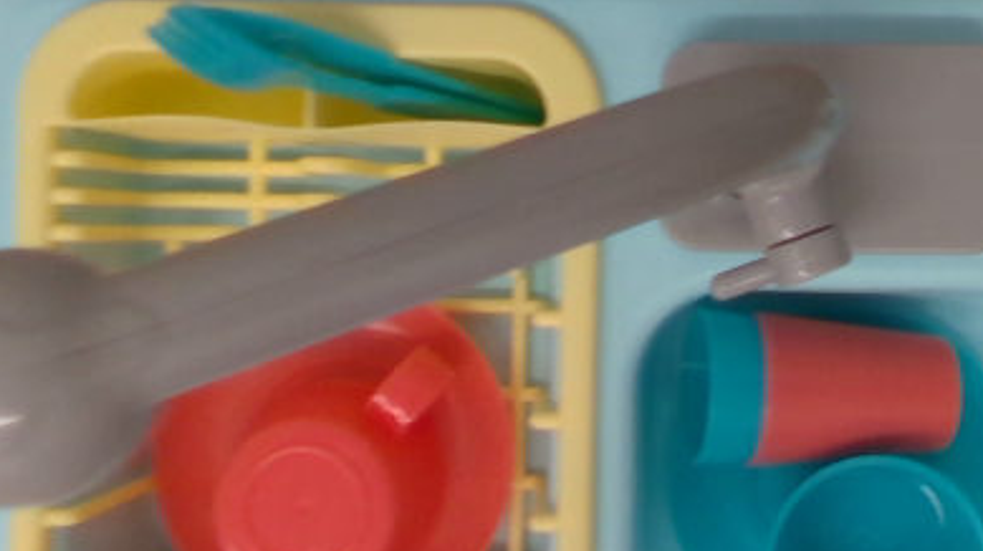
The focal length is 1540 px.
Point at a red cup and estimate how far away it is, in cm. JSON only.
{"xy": [332, 481], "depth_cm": 38.2}
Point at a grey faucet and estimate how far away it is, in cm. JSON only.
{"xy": [29, 367], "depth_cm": 18.4}
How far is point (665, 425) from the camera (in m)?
0.43
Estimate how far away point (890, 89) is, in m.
0.36
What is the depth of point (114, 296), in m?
0.19
